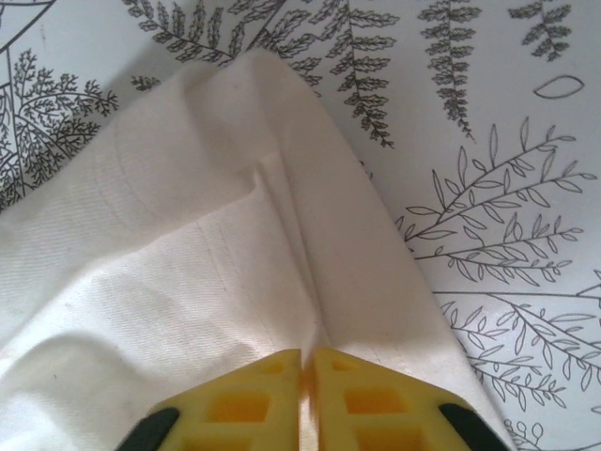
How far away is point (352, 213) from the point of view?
9.1cm

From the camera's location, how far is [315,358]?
0.083 meters

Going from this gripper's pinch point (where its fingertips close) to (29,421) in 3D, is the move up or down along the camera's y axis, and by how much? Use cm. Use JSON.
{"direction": "down", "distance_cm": 3.2}

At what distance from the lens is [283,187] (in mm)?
91

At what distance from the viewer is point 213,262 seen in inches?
3.84

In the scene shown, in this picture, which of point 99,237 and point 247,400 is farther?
point 99,237

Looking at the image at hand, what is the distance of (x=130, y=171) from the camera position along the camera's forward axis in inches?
3.55

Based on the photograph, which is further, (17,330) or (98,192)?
(17,330)

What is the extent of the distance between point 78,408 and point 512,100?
6.12 inches

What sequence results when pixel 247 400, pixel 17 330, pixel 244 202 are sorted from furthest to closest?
pixel 17 330
pixel 244 202
pixel 247 400

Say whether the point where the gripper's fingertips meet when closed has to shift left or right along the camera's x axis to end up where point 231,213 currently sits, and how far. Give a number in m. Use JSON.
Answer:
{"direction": "left", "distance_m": 0.019}

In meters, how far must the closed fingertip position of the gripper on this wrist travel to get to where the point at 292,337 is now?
0.008

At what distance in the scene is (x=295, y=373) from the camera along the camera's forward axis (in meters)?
0.076

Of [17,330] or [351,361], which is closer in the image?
[351,361]

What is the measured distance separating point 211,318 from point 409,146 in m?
0.069

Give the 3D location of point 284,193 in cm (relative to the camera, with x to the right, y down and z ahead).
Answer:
(-0.5, -0.8, 9.1)

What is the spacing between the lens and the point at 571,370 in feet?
0.311

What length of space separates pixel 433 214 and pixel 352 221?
0.065 ft

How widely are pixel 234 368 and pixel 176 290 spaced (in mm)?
28

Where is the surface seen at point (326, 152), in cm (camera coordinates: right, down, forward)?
(0.6, -1.8, 8.9)

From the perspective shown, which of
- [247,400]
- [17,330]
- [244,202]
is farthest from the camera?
[17,330]

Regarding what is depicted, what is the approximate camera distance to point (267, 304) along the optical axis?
0.317ft

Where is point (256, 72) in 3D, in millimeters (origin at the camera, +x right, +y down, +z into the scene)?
(-11, -36, 86)

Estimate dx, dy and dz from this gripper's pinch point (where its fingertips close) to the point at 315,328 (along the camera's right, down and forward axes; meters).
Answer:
(0.002, -0.009, 0.003)

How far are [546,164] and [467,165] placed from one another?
17 millimetres

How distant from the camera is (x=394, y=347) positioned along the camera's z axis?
97 mm
